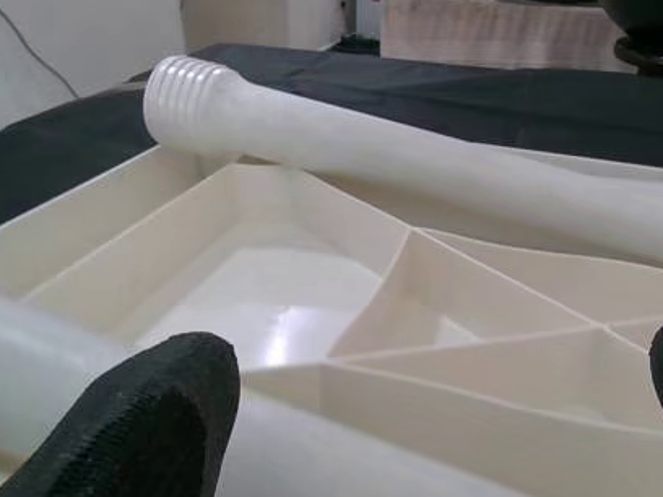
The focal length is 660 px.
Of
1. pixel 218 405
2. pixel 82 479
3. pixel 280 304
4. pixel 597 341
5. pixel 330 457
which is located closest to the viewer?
pixel 82 479

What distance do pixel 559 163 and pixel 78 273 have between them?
0.231 m

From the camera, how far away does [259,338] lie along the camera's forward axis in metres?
0.266

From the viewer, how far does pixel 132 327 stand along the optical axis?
27.1 centimetres

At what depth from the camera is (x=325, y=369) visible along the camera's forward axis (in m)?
0.191

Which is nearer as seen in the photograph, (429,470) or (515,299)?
(429,470)

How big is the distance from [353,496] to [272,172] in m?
0.221

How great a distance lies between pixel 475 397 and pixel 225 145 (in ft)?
0.700

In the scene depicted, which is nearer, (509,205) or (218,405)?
(218,405)

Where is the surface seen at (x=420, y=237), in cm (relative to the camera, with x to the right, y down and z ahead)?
(3.8, -0.5, 28.3)

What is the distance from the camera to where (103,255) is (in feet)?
0.932

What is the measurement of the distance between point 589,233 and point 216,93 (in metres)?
0.198

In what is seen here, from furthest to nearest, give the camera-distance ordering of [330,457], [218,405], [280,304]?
1. [280,304]
2. [330,457]
3. [218,405]

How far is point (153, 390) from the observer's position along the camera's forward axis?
0.253 ft

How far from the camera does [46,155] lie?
18.10 inches

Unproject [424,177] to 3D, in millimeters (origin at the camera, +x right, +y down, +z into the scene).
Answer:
(46, -35, 325)

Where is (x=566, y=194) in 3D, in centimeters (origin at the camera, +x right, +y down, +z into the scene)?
(11.1, -2.6, 30.4)

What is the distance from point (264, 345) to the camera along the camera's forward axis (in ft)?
0.856

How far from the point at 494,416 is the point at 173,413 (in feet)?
0.372

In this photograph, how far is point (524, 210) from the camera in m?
0.307

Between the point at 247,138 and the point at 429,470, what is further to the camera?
the point at 247,138

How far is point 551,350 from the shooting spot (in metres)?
0.209

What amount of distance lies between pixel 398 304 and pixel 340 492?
140 mm
